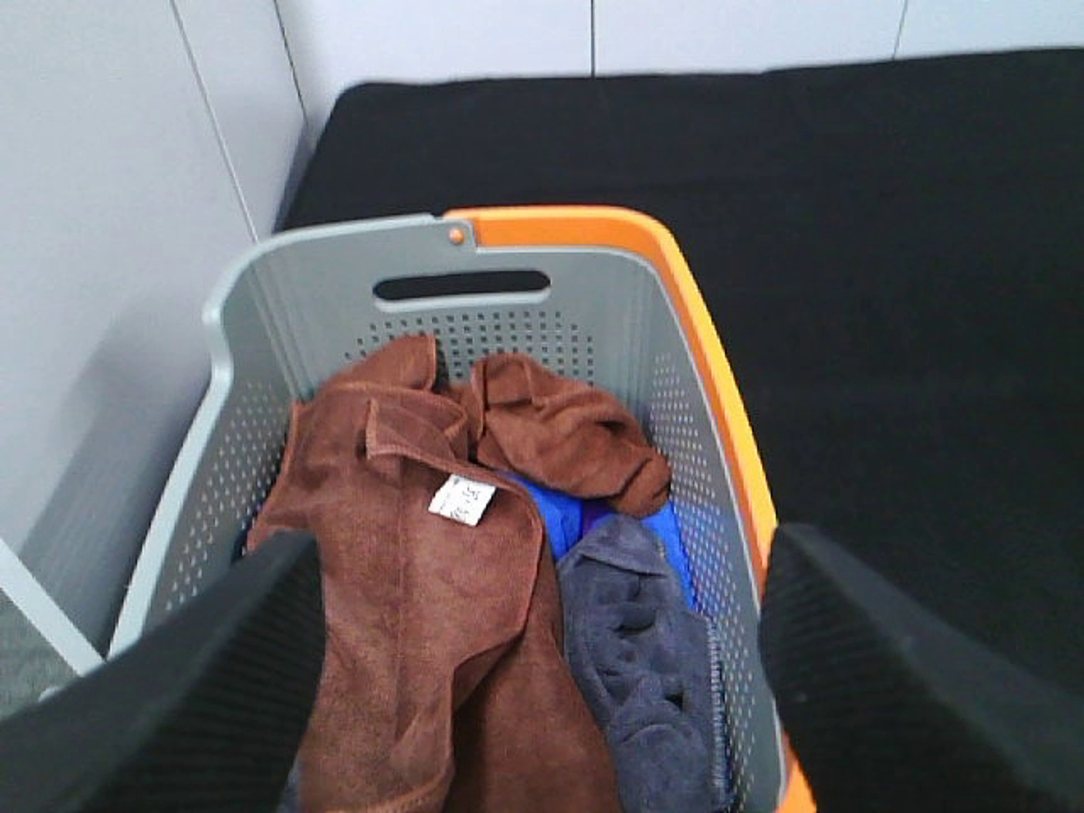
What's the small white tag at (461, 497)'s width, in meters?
I'd put it at 0.029 m.
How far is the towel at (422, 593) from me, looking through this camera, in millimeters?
Somewhere near 412 mm.
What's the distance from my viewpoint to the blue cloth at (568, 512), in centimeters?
I'd estimate 51.3 cm.
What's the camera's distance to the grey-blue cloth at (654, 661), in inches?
Depth: 16.2 in.
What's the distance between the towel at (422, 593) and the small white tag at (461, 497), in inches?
That's roughly 2.4 in.
